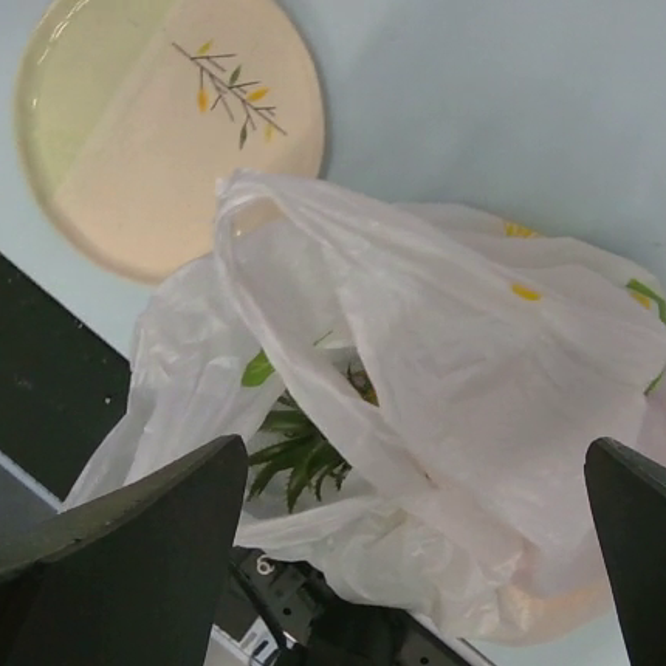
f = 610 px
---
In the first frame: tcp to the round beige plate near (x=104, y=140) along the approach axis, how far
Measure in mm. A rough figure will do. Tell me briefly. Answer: 296 millimeters.
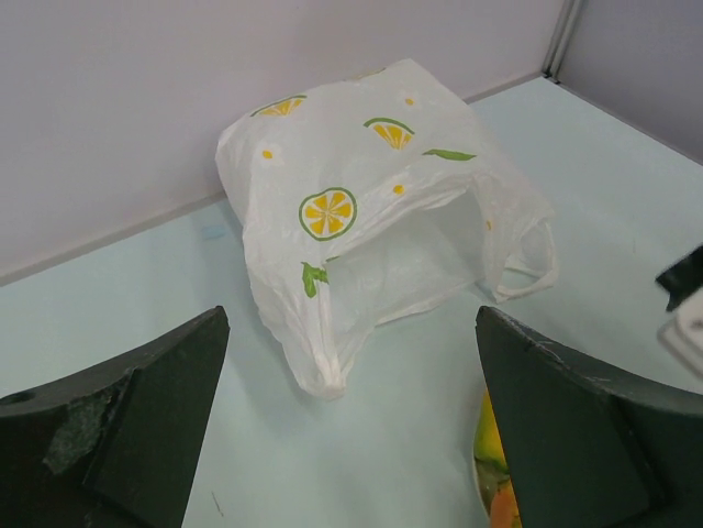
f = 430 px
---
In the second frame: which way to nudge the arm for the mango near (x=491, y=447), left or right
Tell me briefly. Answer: The mango near (x=491, y=447)? right.
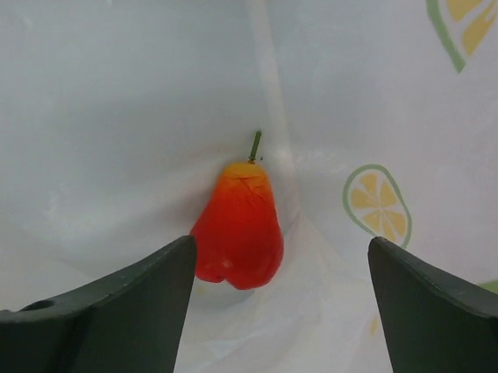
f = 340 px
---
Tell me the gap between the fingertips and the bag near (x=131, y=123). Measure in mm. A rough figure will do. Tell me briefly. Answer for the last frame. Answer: Looks like 114 millimeters.
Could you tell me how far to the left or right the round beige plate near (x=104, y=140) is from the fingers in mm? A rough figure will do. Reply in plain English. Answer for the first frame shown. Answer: Roughly 211 millimeters to the left for the round beige plate near (x=104, y=140).
